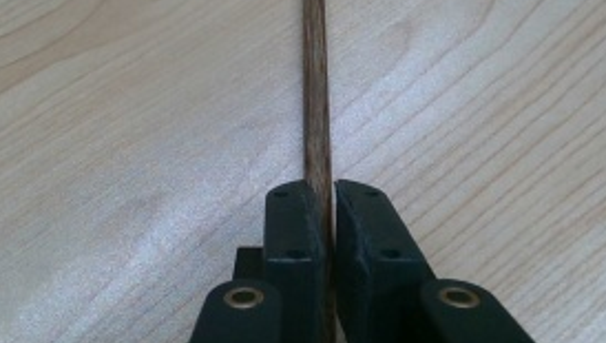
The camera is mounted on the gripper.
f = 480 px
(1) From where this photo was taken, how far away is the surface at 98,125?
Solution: 12.3 cm.
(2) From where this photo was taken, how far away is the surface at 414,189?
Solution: 11.9 cm.
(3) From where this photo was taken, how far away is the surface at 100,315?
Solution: 10.4 cm.
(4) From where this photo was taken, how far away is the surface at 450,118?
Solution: 12.6 cm.
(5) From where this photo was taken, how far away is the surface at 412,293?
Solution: 7.5 cm.
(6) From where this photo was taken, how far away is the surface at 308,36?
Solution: 13.5 cm.
